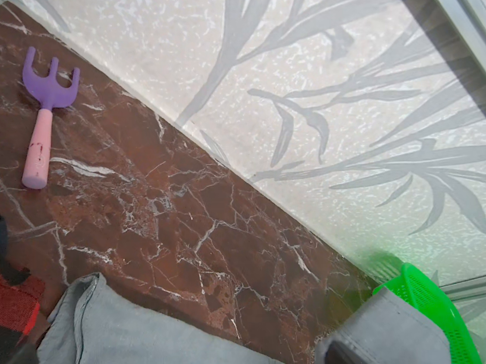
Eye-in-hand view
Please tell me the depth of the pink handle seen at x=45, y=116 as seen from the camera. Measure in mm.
326 millimetres.
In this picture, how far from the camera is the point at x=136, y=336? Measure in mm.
293 millimetres.
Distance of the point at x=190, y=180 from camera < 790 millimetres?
Yep.
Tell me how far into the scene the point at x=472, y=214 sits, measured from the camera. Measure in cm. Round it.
72 centimetres.
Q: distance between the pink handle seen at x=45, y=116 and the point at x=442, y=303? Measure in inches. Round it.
37 inches.
